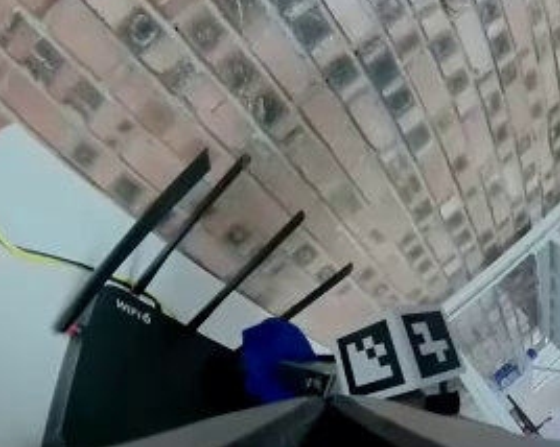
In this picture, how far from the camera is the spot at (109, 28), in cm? The depth is 36.1 cm.
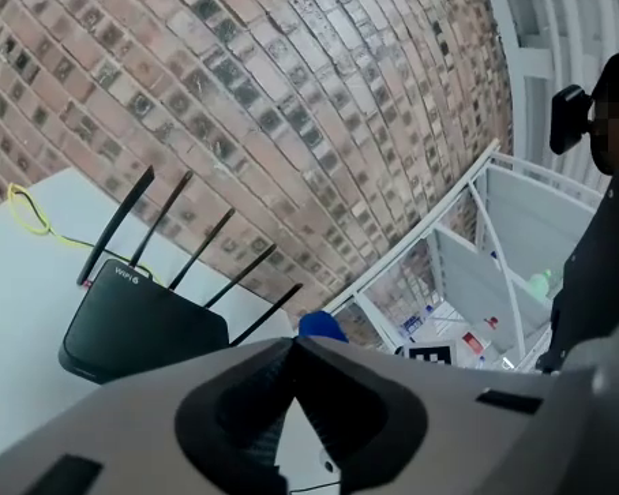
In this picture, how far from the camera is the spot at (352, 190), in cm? The depth is 62.1 cm.
